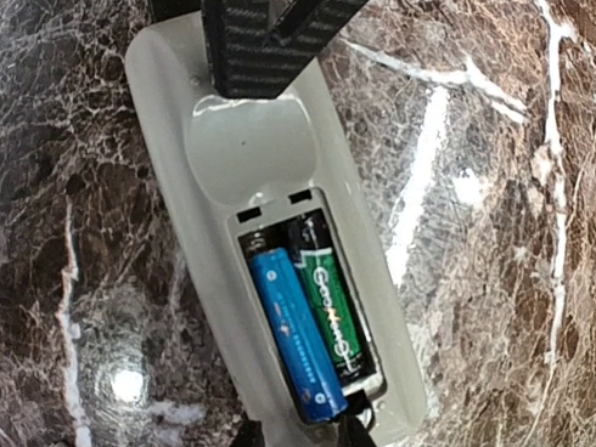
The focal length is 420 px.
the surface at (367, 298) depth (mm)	102
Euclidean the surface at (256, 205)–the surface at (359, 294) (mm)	33
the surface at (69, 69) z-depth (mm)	106
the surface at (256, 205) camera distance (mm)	95
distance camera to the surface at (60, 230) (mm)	107
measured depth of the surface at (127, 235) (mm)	110
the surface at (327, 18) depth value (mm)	76
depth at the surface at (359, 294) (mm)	100
